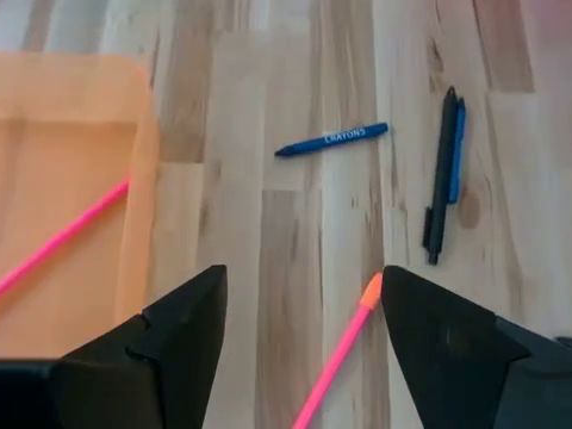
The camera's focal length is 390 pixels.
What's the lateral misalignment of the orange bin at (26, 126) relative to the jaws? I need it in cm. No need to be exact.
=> 20 cm left
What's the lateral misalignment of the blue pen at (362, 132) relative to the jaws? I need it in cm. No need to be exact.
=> 6 cm right
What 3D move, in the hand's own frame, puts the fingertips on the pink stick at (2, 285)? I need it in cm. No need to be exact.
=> 19 cm left, 7 cm down, 13 cm forward
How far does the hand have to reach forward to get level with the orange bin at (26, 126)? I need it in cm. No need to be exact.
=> 20 cm
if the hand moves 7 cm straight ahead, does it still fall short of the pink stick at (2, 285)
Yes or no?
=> Yes
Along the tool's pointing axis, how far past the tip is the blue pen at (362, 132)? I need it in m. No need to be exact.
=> 0.21 m
